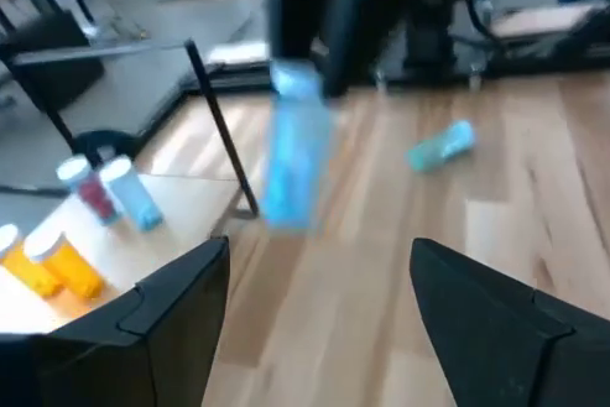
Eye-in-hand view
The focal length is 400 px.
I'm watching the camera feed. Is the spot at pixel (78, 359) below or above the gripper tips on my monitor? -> Below.
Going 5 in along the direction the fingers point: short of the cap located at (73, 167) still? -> Yes.
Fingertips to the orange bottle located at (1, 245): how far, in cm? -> 27.8 cm.
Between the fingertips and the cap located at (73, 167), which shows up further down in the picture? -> The fingertips.
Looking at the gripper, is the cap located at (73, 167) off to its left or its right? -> Left.
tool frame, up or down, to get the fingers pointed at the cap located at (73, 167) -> Down.
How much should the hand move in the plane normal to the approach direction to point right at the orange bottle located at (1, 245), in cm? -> 21.7 cm to the left; 8.0 cm down.
